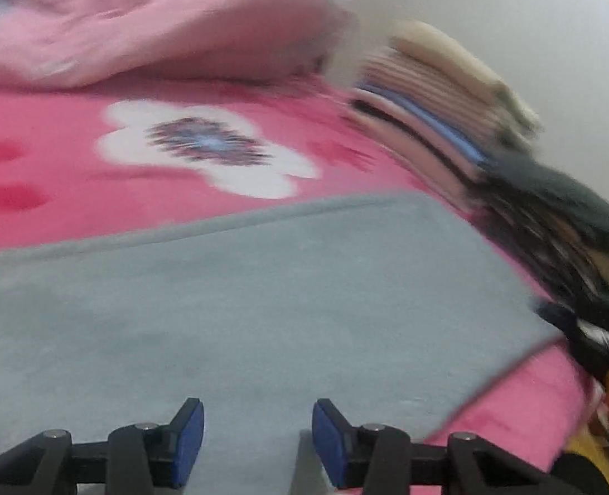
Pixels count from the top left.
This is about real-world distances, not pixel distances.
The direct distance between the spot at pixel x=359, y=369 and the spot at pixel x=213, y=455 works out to 10.6 cm.
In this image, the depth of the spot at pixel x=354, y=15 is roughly 79.4 cm.
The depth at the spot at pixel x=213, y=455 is 15.6 cm.
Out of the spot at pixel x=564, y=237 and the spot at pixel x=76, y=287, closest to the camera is the spot at pixel x=76, y=287.
